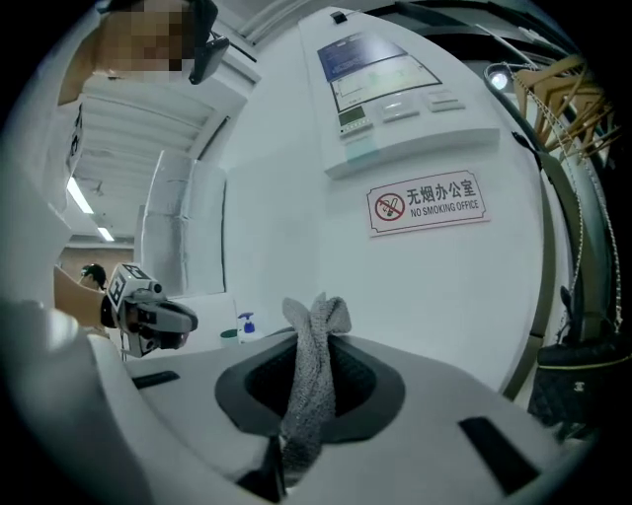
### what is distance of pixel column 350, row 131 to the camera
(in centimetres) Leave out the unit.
30

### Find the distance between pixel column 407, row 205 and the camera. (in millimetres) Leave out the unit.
282

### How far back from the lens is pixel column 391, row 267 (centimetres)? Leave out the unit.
30

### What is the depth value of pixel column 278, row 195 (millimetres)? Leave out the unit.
486

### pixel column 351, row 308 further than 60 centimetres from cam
Nope

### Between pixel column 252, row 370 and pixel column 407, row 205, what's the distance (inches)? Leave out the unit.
14

